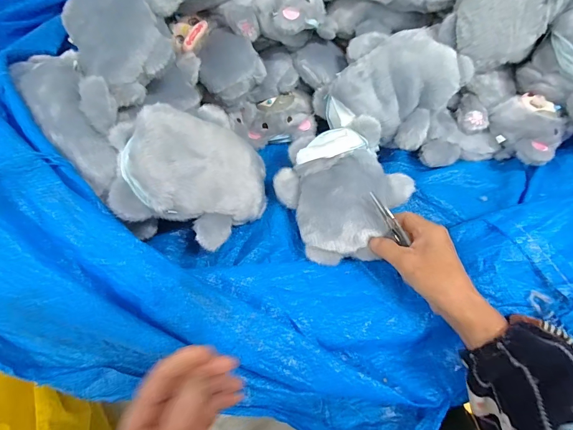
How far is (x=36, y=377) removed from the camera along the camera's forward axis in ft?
1.277

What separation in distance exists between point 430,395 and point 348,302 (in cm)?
12.1

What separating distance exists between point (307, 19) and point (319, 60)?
2.54 inches

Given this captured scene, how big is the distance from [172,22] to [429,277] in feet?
1.571

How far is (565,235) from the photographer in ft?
1.215

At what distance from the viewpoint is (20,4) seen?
72.2cm

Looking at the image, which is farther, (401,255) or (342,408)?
(342,408)

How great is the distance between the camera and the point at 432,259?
13.09 inches

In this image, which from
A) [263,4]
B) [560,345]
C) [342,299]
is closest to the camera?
[560,345]

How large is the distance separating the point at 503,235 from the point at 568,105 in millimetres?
221

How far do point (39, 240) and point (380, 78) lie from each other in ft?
1.413

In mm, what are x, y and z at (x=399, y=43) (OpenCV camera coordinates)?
(146, -220, 448)

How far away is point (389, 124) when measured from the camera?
46.9cm

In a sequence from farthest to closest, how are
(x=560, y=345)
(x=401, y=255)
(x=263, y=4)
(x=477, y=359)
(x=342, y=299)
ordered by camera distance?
(x=263, y=4)
(x=342, y=299)
(x=401, y=255)
(x=477, y=359)
(x=560, y=345)

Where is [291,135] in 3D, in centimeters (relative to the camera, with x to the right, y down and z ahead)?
(0.7, -12.2, 53.3)

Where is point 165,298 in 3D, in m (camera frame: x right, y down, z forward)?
(-0.115, 0.080, 0.333)

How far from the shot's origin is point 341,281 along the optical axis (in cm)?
39.3

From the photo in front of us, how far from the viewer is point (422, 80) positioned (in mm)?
444

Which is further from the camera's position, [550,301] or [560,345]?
[550,301]

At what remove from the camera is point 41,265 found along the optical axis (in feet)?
1.055

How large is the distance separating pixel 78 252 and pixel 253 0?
1.260 feet

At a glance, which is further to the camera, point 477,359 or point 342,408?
point 342,408

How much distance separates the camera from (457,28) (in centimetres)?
42.5
